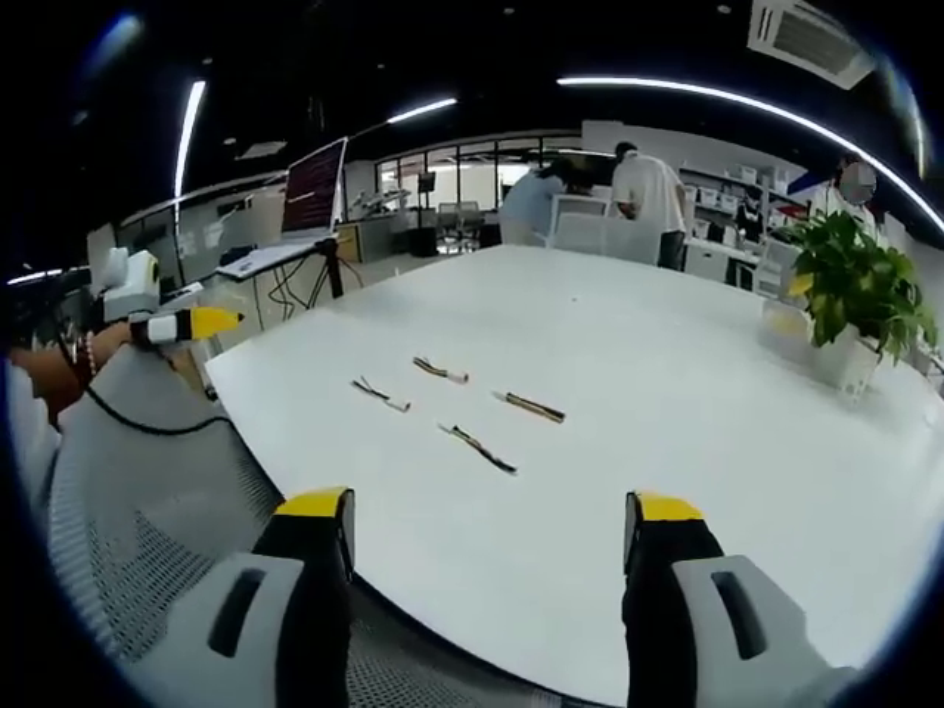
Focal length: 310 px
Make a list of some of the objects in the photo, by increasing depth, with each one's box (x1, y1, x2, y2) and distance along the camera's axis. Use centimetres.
white office chair: [605, 217, 661, 266]; 105.6 cm
white office chair: [546, 212, 608, 255]; 115.5 cm
white office chair: [550, 195, 609, 235]; 199.3 cm
white office chair: [684, 243, 729, 283]; 218.0 cm

